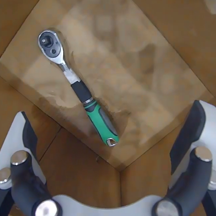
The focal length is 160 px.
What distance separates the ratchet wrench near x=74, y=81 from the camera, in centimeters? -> 23.4
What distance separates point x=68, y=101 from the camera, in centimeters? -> 26.6
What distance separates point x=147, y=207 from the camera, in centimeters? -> 6.3
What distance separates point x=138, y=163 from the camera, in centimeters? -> 30.0
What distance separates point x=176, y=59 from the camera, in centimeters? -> 24.0
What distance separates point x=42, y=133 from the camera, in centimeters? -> 24.5
